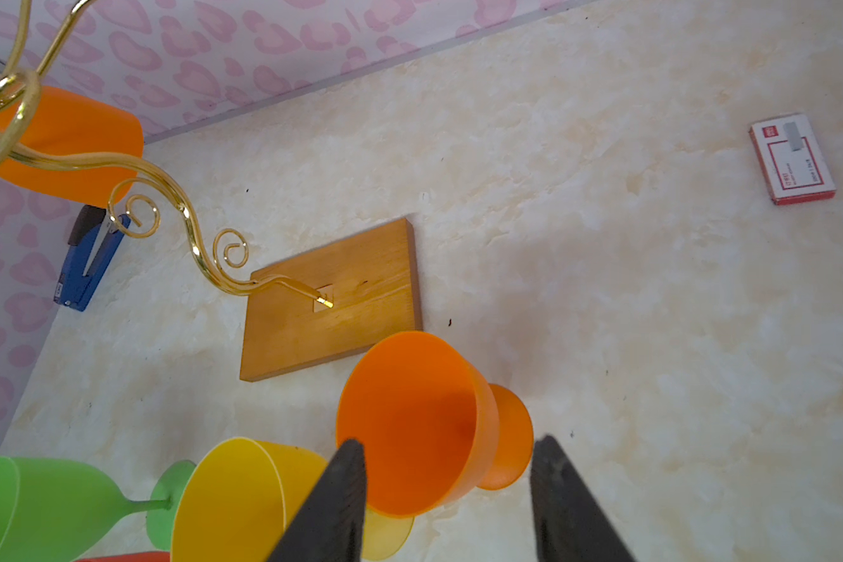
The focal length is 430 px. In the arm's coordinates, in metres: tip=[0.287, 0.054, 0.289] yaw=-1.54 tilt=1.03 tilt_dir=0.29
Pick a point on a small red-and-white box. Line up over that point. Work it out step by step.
Small red-and-white box: pixel (791, 158)
Where the gripper would land: (589, 473)
Error right in the picture ≈ 0.194 m
Error up in the picture ≈ 0.212 m
Picture right, in the arm's axes = (cos(yaw), sin(yaw)) = (cos(-1.54), sin(-1.54)) = (0.031, -1.000)
Picture up, in the arm's axes = (-sin(yaw), cos(yaw)) = (1.000, 0.031)
Move = error right * picture right + error up * picture up = 0.194 * (0.031, -1.000) + 0.212 * (1.000, 0.031) = (0.218, -0.187) m
Target = tip + move = (0.287, 0.054) + (0.218, -0.187) = (0.505, -0.133) m
Length of the move = sqrt(0.218^2 + (-0.187)^2) = 0.287 m
Lined up before the move (within 0.02 m)? 0.287 >= 0.02, so no
